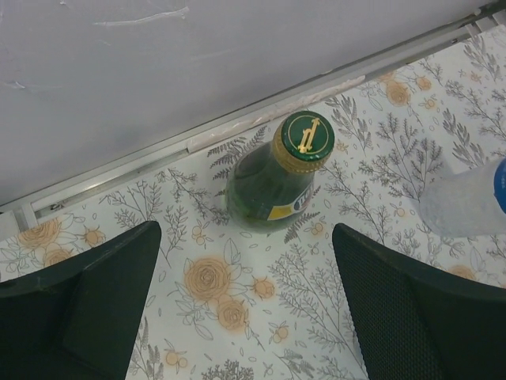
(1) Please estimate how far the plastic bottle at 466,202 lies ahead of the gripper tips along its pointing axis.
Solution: 8.8 centimetres
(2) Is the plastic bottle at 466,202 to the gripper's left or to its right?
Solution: Right
